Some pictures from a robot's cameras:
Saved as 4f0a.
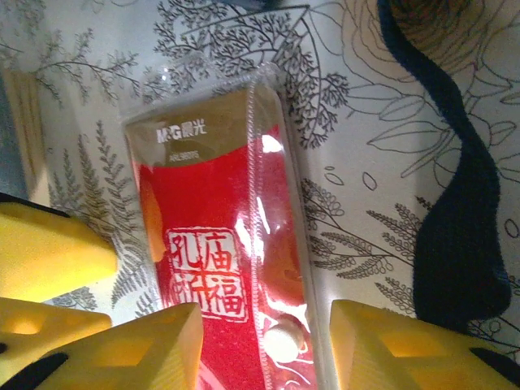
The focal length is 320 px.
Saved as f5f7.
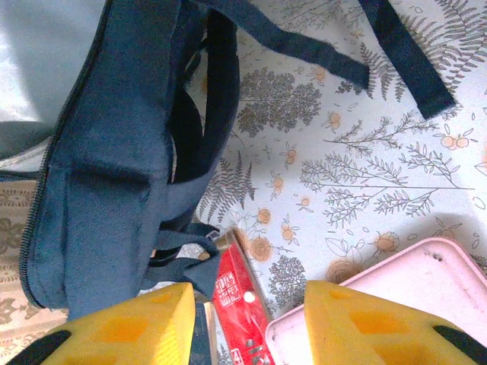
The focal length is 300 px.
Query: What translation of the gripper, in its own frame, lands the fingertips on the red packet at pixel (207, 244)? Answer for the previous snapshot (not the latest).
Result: left by 21 mm; up by 6 mm; forward by 28 mm
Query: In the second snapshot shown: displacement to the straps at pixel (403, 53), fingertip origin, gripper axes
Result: right by 148 mm; up by 65 mm; forward by 228 mm
